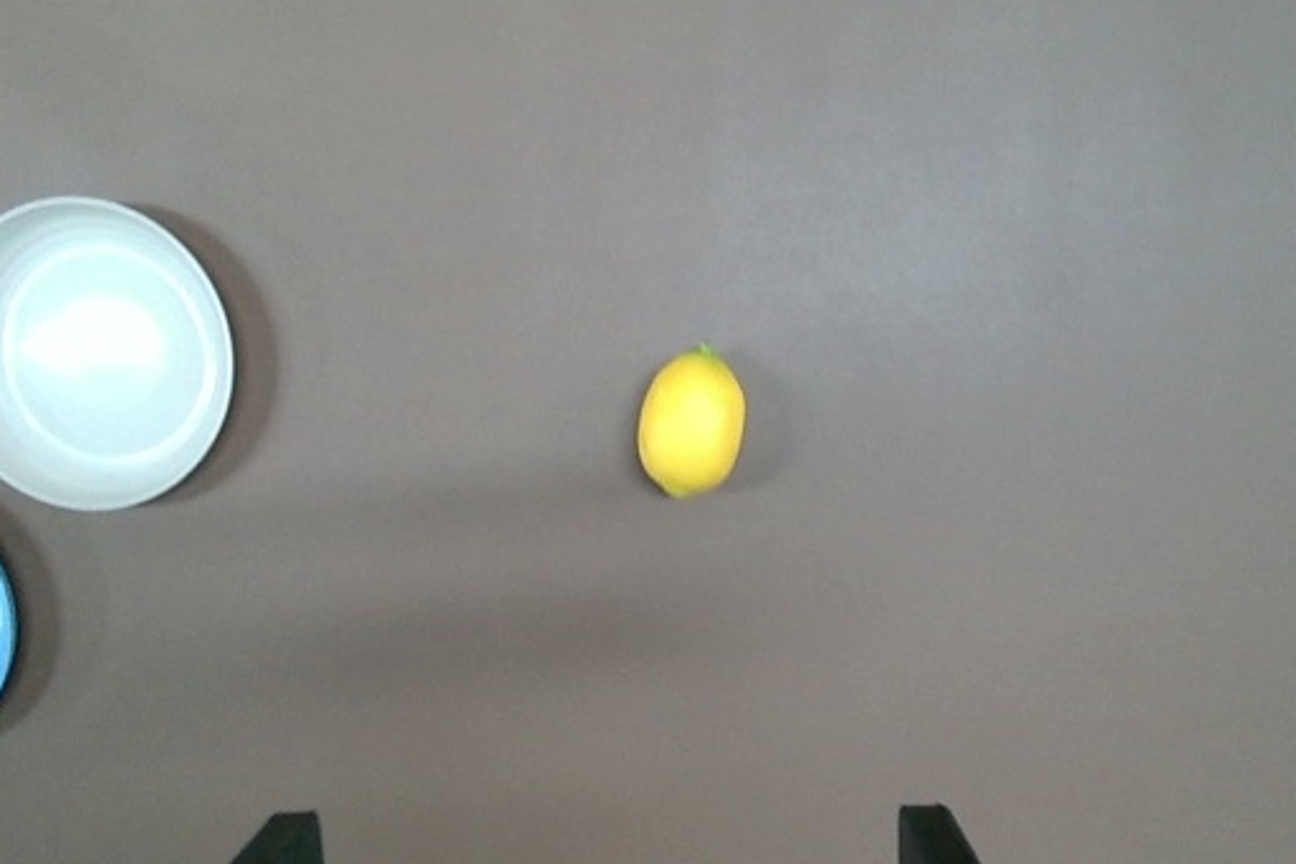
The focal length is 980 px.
Operator: need width of the lemon seen at 690,423
[centimetres] A rough figure will do.
Robot: About 6 centimetres
Operator: Camera-to-lemon seen at 690,423 range? [centimetres] A rough figure will do.
Robot: About 56 centimetres
